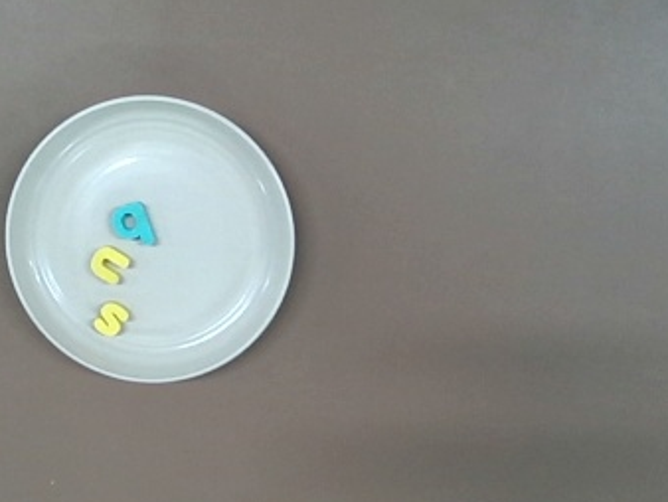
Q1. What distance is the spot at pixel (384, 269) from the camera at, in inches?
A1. about 22.2 in

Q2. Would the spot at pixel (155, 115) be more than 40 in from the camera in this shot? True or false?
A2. false

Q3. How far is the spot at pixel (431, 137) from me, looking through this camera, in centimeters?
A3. about 55.7 cm

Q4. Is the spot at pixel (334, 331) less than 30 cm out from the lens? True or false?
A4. false

